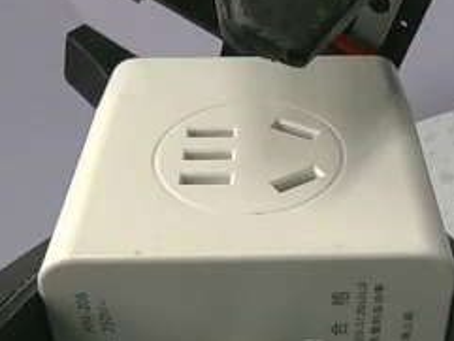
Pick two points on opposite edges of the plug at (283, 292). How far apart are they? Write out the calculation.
Physical size ≈ 5.8 cm
Edge pixels: (42, 295), (451, 290)
Size in the image = √((451 - 42)² + (295 - 290)²) = 409 px
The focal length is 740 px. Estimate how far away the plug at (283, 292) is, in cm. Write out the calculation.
Distance = focal length × physical size / size in the image = 740 × 5.8 / 409 = 10.5 cm
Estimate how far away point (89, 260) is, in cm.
10.1
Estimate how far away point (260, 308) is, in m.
0.105
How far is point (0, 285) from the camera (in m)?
0.105
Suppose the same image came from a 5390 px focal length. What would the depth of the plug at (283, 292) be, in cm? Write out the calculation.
Distance = focal length × physical size / size in the image = 5390 × 5.8 / 409 = 76.4 cm
